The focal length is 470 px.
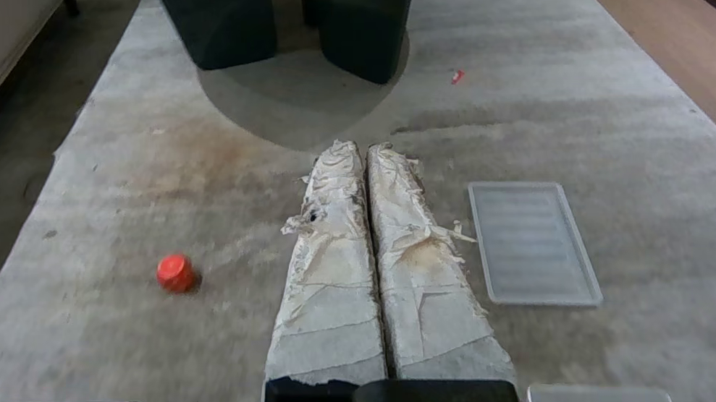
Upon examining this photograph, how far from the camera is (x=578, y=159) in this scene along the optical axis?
104.6 cm

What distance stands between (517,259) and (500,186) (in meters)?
0.175

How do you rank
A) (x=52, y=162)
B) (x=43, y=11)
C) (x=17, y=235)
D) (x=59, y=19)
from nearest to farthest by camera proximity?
(x=17, y=235)
(x=52, y=162)
(x=43, y=11)
(x=59, y=19)

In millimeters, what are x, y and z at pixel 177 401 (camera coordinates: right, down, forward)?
(-279, 311, 712)

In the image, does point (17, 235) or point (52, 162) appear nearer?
point (17, 235)

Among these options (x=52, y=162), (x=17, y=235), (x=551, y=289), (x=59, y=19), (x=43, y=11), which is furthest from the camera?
(x=59, y=19)

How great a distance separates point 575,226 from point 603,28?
79.5cm

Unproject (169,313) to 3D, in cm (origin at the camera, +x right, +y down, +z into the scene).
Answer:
(-33.3, 19.9, 81.0)

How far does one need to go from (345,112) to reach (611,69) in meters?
0.714

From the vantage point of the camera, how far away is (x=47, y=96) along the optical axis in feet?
4.075

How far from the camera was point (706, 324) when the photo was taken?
797 millimetres

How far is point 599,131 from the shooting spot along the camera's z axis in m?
1.103

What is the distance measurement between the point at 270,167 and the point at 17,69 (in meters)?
0.942

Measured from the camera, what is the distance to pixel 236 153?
1.074 meters

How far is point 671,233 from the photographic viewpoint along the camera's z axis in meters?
0.917

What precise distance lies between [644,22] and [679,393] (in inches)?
44.91

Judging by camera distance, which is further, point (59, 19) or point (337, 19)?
point (59, 19)

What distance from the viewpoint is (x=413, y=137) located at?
1.096m

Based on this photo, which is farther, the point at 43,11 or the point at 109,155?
the point at 43,11

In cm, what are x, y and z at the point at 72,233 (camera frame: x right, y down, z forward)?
(-59.0, 6.9, 92.7)

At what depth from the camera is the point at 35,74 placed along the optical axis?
1315 millimetres

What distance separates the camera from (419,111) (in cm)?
116.2

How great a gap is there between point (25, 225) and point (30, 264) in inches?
4.46
